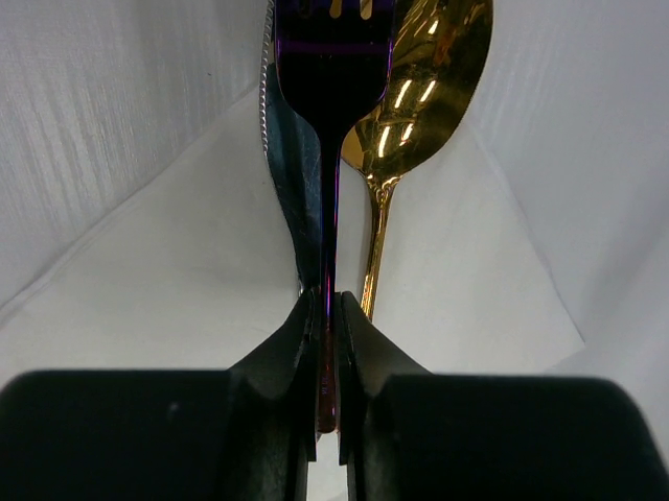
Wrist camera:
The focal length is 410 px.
Which is the more faraway one, point column 122, row 293 or the gold spoon at column 422, row 82? Answer: point column 122, row 293
Which is the more faraway one, point column 581, row 163 or point column 445, row 297? Answer: point column 445, row 297
Which is the more faraway one, point column 583, row 349 or the dark purple fork at column 331, row 94? Answer: point column 583, row 349
Which is the more faraway one, point column 486, row 291 or point column 145, row 68? Answer: point column 486, row 291
Give me the direct distance from the gold spoon at column 422, row 82 to the dark purple fork at column 331, row 94. I need it in mm. Leave out the unit. Answer: 33
What is the Euclidean distance between point column 486, row 291 and point column 145, row 68, in mm? Leave out the unit. Answer: 151
Find the real distance, not the image one, between point column 638, row 179 and point column 445, row 297. I need it in mm. Leave out the unit. Answer: 89
